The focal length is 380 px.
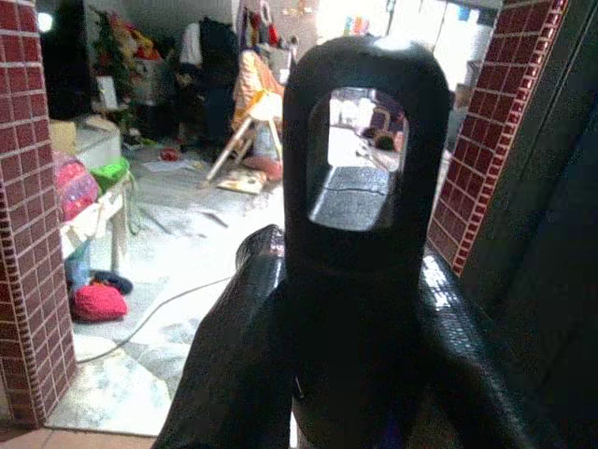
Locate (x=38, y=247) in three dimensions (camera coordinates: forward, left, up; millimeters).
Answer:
(803, 546, -59)

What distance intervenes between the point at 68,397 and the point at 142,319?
329 mm

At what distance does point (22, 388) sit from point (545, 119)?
46.99 inches

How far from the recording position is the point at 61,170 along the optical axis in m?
1.010

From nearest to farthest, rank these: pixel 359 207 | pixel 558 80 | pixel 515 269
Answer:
pixel 359 207
pixel 558 80
pixel 515 269

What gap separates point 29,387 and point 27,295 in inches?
9.38

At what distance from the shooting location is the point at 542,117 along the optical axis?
63.7 cm

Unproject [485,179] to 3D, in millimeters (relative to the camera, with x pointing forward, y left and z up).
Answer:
(709, -353, 76)

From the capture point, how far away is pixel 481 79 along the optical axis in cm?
76.0

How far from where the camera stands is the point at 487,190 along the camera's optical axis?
0.713 metres

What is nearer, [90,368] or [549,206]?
[549,206]

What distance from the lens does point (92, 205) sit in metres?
1.116

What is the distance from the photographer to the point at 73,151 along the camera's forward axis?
1.186m

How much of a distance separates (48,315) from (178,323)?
472 millimetres

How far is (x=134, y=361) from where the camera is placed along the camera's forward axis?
112.4 centimetres

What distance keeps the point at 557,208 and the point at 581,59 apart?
243 mm

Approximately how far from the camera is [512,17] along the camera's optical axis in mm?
670

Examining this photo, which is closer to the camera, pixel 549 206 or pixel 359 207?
pixel 359 207

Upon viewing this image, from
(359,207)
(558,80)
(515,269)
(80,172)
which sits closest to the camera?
(359,207)

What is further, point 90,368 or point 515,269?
point 90,368

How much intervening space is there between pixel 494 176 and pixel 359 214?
728mm

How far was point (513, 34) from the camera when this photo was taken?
666mm

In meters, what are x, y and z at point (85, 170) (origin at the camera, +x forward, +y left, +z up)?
(1.116, 0.622, 0.144)
